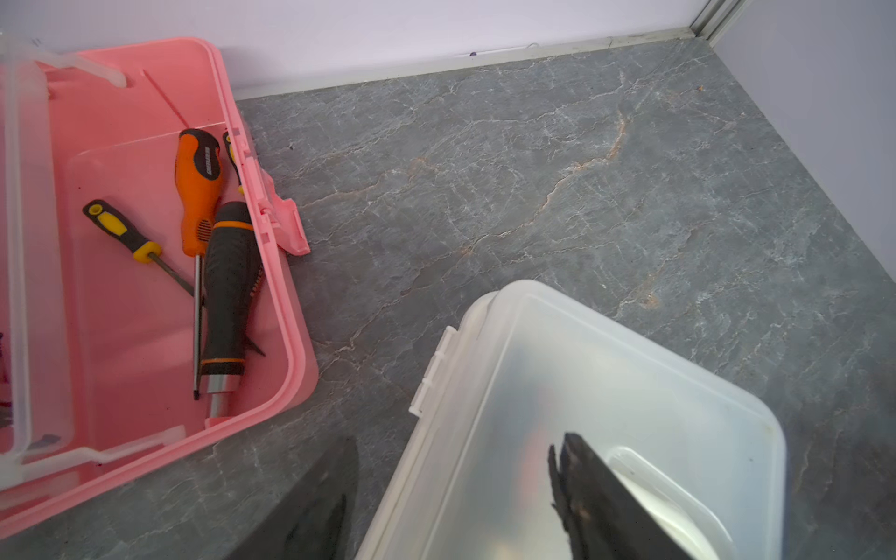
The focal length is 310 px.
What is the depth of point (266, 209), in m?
0.206
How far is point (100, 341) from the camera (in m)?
0.223
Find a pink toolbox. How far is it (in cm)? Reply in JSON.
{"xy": [145, 315], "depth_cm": 23.2}
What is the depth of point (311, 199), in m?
0.284
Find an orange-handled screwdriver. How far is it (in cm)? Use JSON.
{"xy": [199, 184], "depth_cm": 24.5}
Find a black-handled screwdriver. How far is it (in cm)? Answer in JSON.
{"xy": [227, 291], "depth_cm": 21.9}
